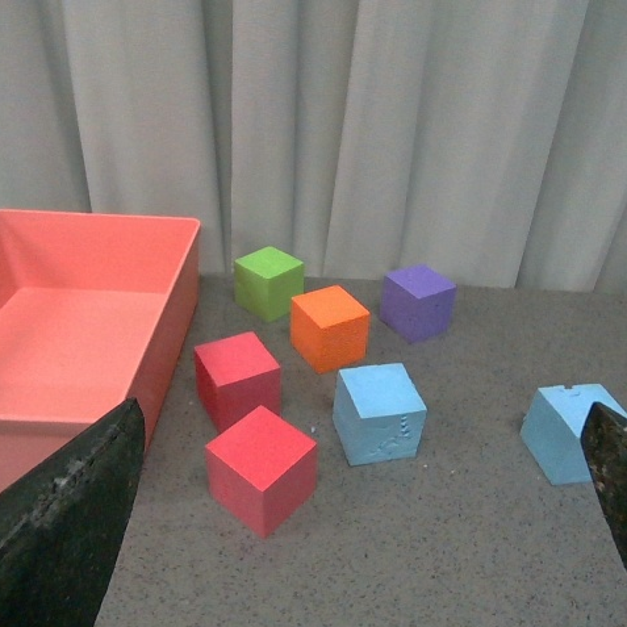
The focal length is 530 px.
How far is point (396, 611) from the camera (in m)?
0.348
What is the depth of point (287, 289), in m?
0.626
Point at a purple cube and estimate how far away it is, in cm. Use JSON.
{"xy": [418, 296], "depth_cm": 57.9}
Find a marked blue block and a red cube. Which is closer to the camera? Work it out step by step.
Marked blue block: at (380, 410), depth: about 42.7 cm
Red cube: at (263, 460), depth: about 37.6 cm
Depths: 37.6 < 42.7
Closer to the camera: red cube
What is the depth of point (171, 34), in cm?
56.0
